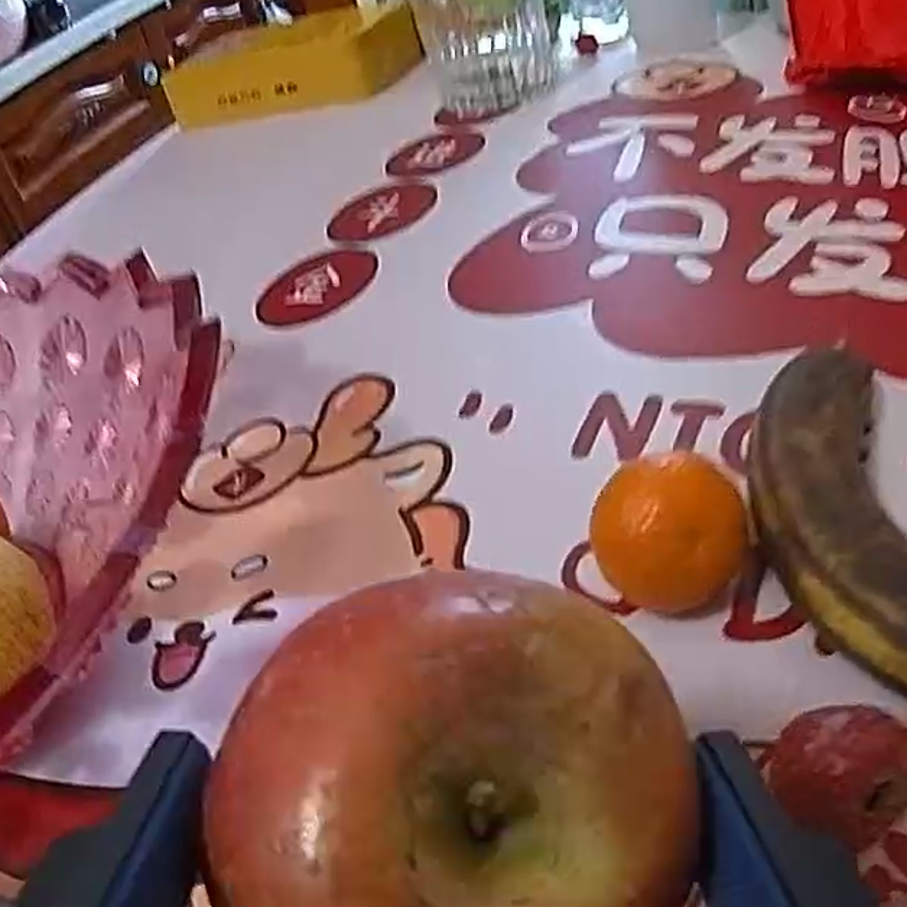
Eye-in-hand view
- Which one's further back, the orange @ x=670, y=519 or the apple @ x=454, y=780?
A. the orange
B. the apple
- A
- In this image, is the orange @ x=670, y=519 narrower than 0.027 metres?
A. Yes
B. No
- B
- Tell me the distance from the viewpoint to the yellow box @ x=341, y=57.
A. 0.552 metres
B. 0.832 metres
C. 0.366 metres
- A
